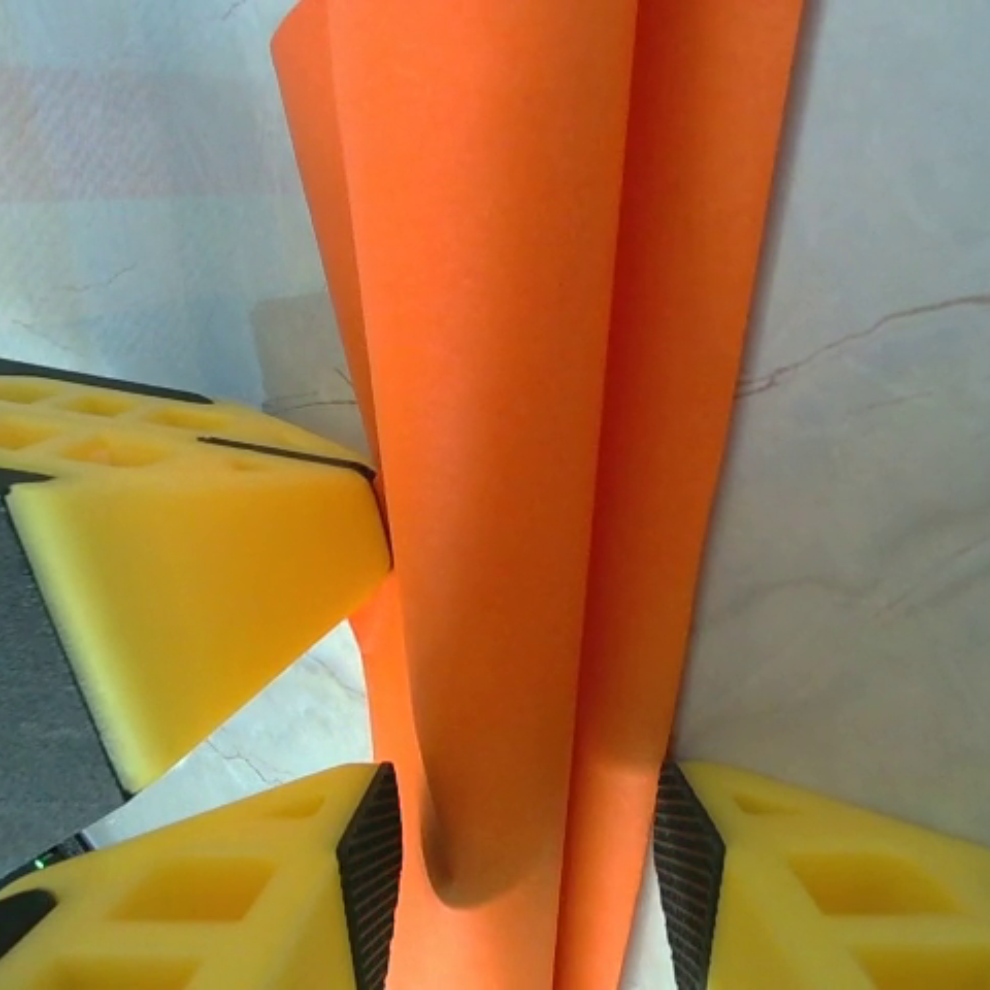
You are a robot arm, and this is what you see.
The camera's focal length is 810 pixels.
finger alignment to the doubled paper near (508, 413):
left by 0.1in; up by 1.9in
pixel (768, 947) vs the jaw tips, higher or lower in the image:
lower
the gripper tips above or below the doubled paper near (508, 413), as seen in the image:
below
